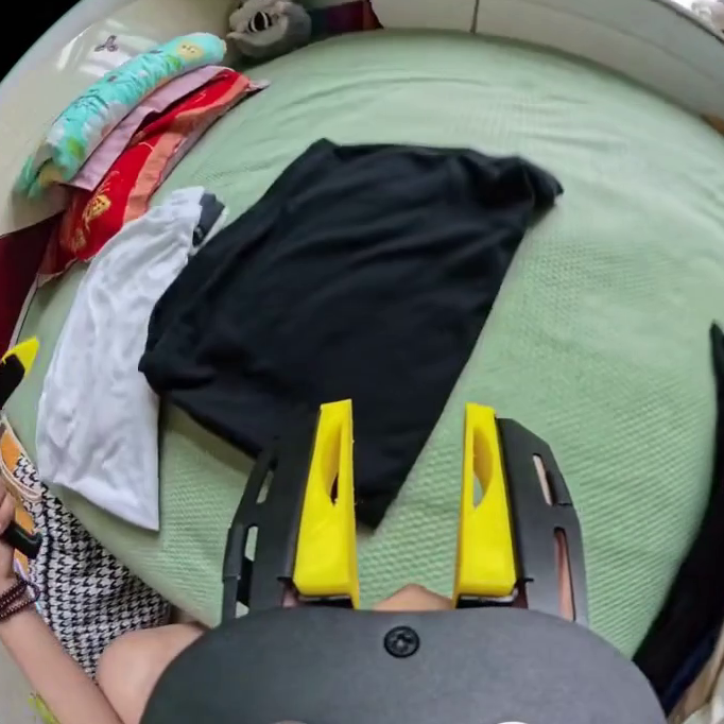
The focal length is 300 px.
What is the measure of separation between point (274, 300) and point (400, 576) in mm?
279

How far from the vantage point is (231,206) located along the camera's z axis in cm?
40.3

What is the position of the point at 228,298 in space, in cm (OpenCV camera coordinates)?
(-14.5, -7.2, 31.2)

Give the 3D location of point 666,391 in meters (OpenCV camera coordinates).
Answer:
(0.288, 0.013, 0.186)

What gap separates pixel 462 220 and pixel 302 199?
0.603 ft

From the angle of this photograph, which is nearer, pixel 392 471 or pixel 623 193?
pixel 392 471

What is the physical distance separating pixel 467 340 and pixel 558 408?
0.099 m

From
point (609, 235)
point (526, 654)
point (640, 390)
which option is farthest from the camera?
point (609, 235)

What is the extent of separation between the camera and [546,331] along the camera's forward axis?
0.787 ft

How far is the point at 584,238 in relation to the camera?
0.868 feet

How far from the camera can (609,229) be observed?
0.859 feet

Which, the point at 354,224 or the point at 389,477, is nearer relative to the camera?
the point at 389,477

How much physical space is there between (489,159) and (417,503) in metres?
0.401

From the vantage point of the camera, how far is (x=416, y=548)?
0.208 m

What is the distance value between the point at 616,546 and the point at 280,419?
12.73 inches

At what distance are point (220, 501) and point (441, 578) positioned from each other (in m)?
0.226

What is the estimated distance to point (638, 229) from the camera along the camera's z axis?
10.02 inches

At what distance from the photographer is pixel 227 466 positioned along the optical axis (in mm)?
274

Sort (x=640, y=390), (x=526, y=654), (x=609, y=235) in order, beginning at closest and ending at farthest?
1. (x=526, y=654)
2. (x=640, y=390)
3. (x=609, y=235)

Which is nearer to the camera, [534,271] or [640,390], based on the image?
[640,390]

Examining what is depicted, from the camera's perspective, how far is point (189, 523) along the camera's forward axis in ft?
0.886

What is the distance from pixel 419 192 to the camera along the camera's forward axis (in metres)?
0.301

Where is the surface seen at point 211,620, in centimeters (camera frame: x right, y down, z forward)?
(-18.9, 27.6, 23.2)
